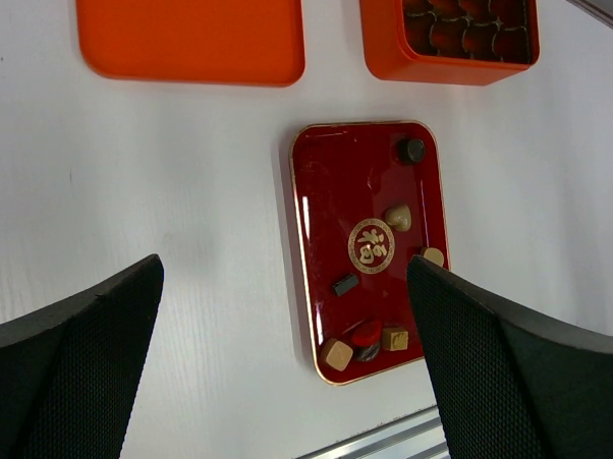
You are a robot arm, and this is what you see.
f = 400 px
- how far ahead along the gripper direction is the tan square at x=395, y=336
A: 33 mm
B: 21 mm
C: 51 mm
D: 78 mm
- D: 78 mm
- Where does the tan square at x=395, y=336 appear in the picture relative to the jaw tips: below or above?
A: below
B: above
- A: below
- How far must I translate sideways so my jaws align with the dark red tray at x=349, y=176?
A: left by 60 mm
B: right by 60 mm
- B: right by 60 mm
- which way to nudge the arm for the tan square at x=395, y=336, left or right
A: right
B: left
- A: right
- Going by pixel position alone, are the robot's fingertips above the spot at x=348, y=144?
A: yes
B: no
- B: no
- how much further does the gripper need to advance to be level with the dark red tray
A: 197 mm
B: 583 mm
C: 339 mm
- A: 197 mm
